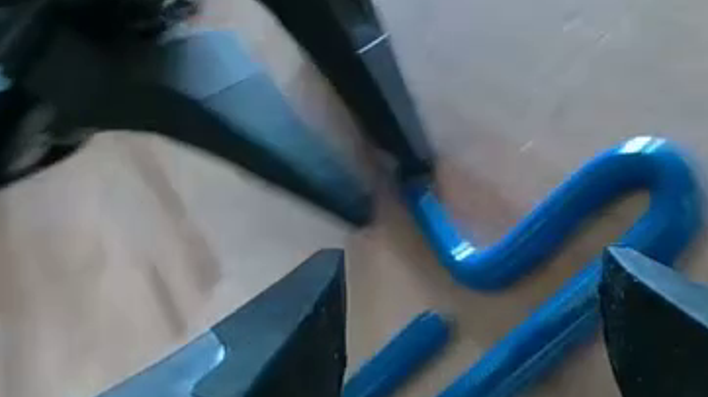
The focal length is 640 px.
1. I want to know how far the point at [356, 251] is from the camera. Roughly is fine. Use a full sentence.
Relative to the camera, the point at [356, 251] sits at a depth of 16 cm.
2. How far from the camera would you say the point at [407, 57] is? Roughly is fine. Use a full sentence.
The point at [407, 57] is at a depth of 17 cm.
3. Is the point at [124, 259] located more distant from the camera compared to the point at [480, 10]?
Yes.
